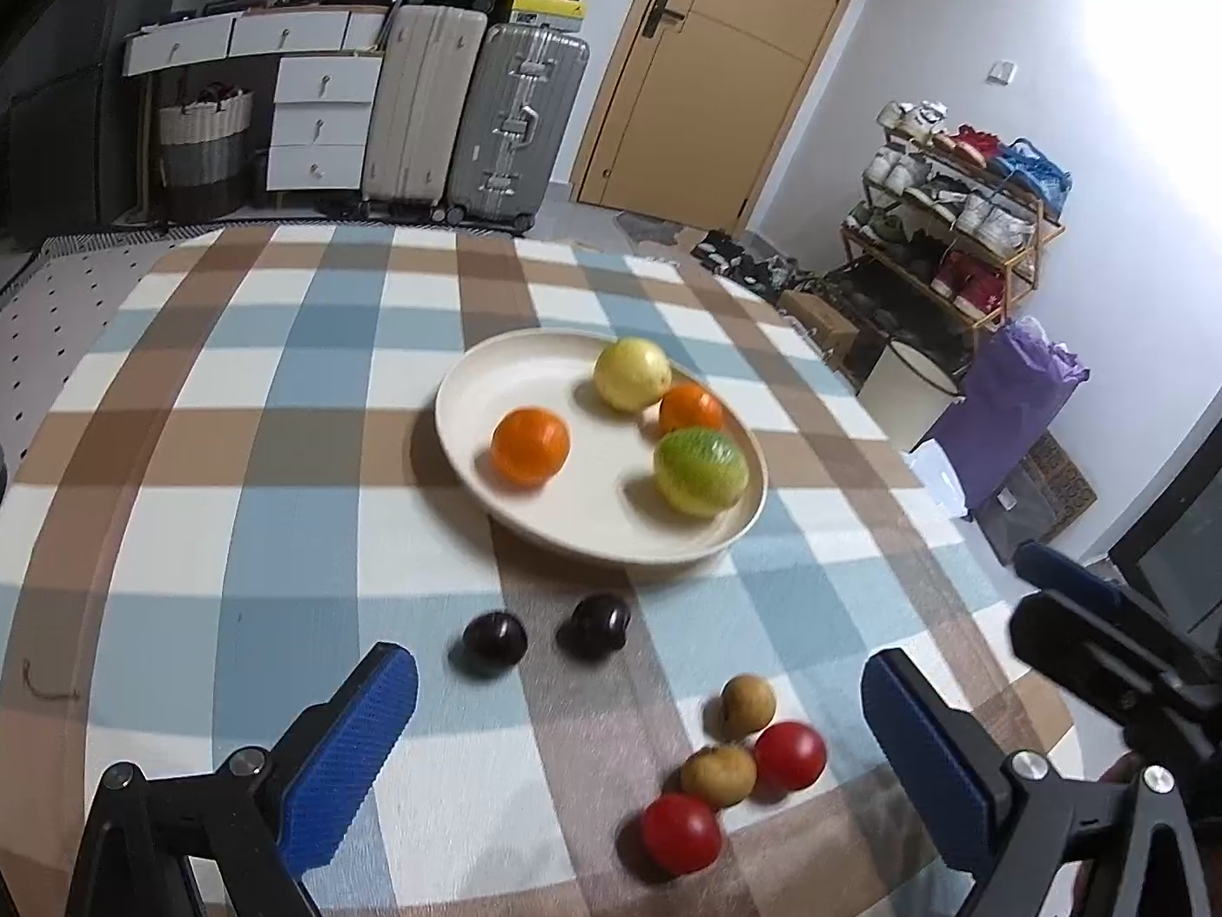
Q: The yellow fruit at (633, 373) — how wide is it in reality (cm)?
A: 5.0
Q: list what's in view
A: fruit, plate, checked tablecloth, gripper jaws, suitcases, drawers, basket, door, shoe rack, purple bag
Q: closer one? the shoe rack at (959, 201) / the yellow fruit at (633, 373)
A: yellow fruit
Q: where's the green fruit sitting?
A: It's on the plate, next to an orange fruit.
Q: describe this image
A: A gripper's view of a table with a checked cloth, a plate of citrus-like fruit and some small round items in front, with suitcases, a door and a shoe rack in the room behind.
